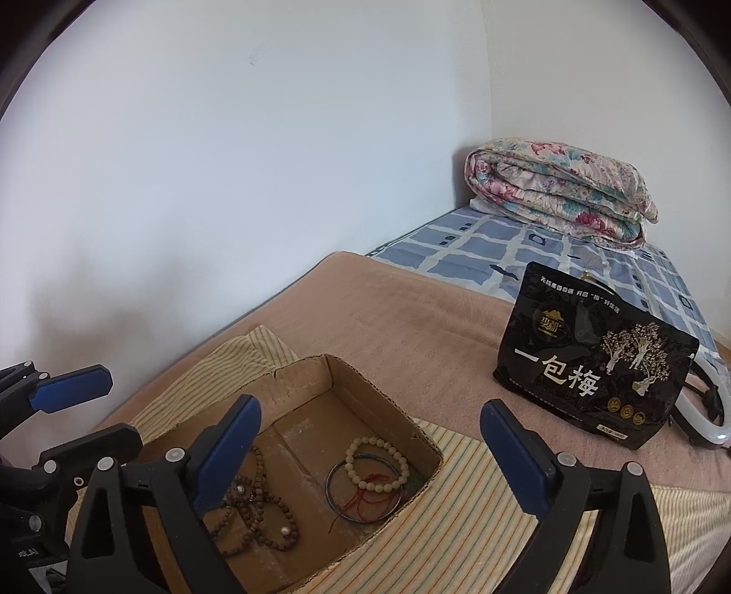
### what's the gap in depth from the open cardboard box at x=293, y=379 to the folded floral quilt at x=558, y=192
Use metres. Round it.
It's 0.45 m farther away.

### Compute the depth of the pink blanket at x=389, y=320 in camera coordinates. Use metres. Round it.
0.43 m.

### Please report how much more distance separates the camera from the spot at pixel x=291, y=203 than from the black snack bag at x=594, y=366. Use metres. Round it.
The spot at pixel x=291, y=203 is farther by 0.24 m.

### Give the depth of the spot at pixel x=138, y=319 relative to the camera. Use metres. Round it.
0.31 m, roughly.

